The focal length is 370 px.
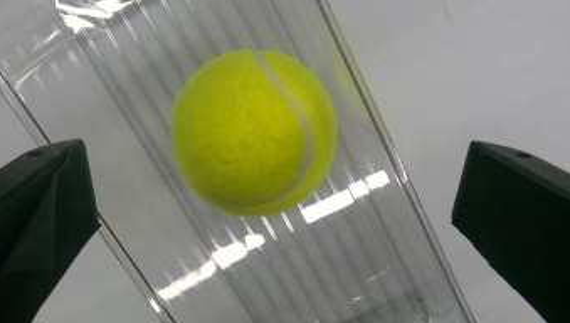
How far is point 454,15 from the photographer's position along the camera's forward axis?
184 mm

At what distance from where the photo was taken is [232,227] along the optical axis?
0.195 m

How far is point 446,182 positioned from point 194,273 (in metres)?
0.146

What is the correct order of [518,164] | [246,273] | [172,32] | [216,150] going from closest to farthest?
[518,164], [216,150], [172,32], [246,273]

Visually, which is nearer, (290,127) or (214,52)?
(290,127)

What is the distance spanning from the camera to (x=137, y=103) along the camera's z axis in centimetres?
17.7

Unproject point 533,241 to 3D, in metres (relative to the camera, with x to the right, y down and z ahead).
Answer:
(0.049, 0.016, 0.075)

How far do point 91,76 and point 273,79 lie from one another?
0.104 m

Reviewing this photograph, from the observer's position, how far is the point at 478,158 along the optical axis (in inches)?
3.51

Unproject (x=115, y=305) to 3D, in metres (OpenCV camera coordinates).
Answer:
(-0.097, 0.082, 0.197)

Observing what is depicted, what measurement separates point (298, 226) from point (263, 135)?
0.090 metres

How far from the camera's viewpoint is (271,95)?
122 millimetres

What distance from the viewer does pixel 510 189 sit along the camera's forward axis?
0.080 meters

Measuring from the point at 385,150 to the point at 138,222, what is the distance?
137mm

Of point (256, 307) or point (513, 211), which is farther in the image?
point (256, 307)

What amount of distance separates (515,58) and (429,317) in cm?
14.8

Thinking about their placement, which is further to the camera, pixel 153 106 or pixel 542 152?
pixel 542 152

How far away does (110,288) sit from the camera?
0.195 meters

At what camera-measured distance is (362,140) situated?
0.192 meters

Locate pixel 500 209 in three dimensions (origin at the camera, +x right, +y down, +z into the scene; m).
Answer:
(0.047, 0.011, 0.083)

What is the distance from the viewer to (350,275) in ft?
0.677

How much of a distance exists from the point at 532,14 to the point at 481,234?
0.150 m

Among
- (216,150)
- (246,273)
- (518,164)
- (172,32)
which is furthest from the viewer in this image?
(246,273)
